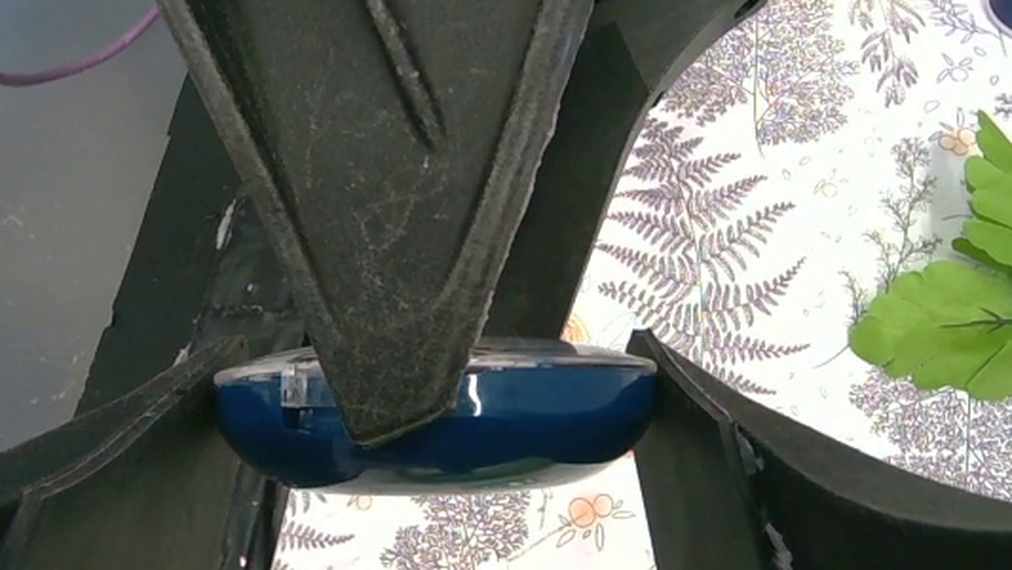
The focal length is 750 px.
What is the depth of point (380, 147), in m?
0.09
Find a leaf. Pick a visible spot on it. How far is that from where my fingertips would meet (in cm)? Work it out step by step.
Where the fingertips would meet: at (439, 355), depth ≈ 14.9 cm
Leaf: at (967, 327), depth ≈ 32.2 cm
Forward = object depth - fingertip depth = 32.2 - 14.9 = 17.3 cm
Right of the fingertips ≈ 22.9 cm
Down from the fingertips ≈ 1.1 cm
Straight-line distance = √(forward² + right² + down²) = √(17.3² + 22.9² + 1.1²) = 28.7 cm
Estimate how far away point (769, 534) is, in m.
0.08
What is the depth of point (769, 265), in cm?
35.9
